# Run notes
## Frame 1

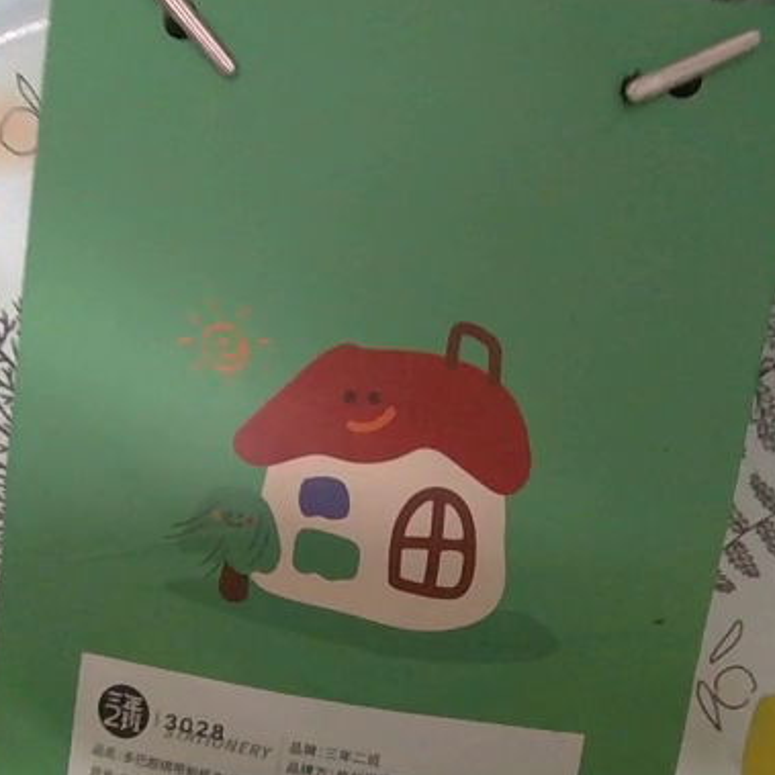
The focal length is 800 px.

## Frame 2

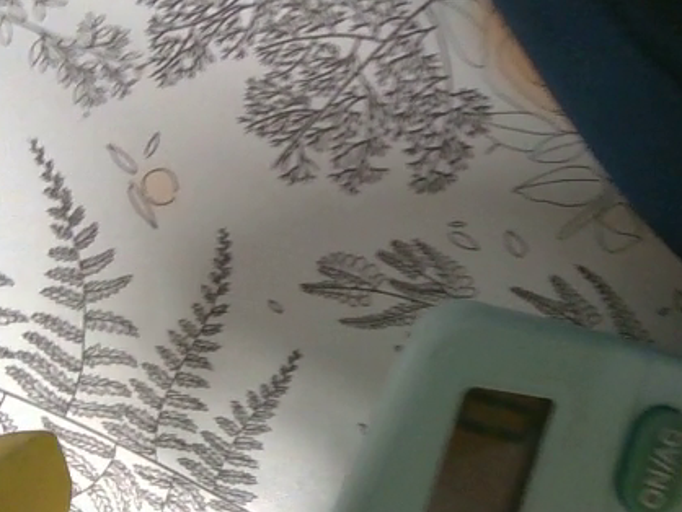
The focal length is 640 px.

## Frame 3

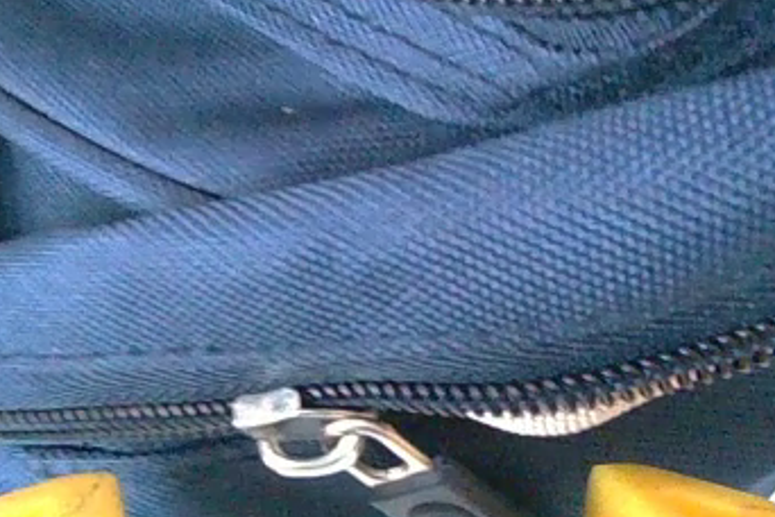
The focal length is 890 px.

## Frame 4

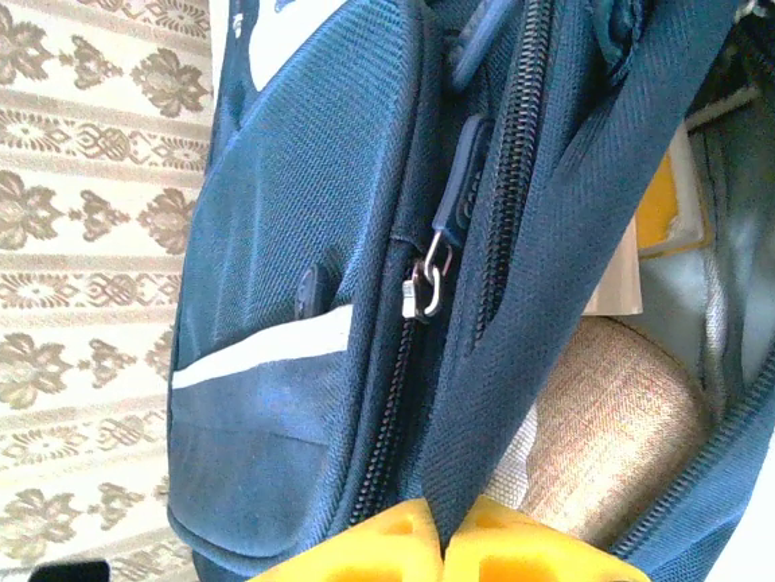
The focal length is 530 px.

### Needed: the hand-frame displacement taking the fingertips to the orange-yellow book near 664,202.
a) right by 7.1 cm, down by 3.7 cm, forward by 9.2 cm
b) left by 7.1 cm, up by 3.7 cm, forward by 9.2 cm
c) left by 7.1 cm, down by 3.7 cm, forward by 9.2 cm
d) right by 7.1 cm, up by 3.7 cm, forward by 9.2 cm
d)

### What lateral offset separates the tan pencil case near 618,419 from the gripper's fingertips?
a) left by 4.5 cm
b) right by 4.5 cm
b)

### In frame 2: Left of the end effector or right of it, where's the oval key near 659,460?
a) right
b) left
a)

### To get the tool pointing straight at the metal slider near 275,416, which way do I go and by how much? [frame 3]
Left by 0.8 cm, up by 1.2 cm.

